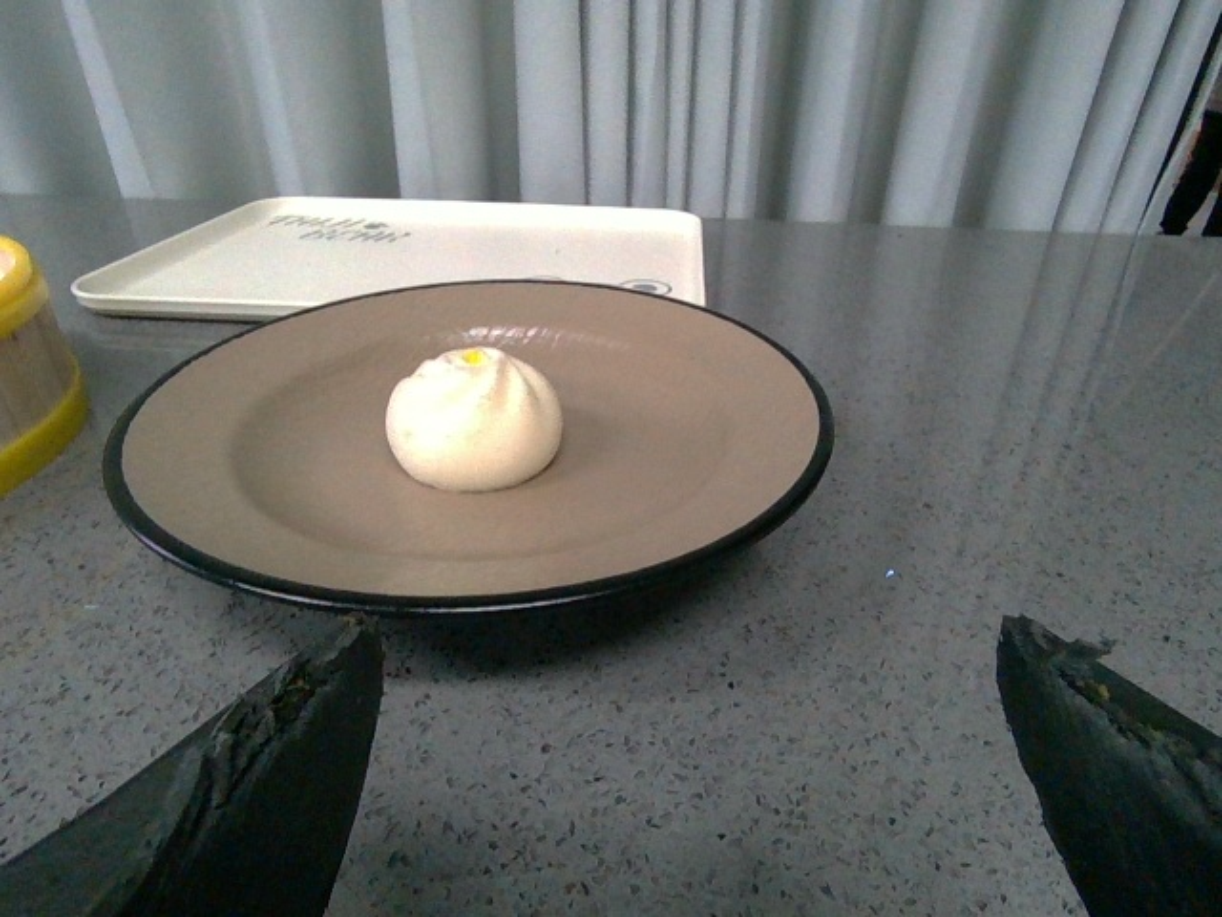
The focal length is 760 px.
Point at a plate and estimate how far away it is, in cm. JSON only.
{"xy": [252, 469], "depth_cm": 24.1}
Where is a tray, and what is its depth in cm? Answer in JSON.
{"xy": [281, 256], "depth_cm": 55.8}
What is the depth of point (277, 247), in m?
0.576
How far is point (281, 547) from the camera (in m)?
0.192
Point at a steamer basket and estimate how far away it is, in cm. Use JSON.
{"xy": [44, 405], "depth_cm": 29.9}
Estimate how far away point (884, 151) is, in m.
0.671
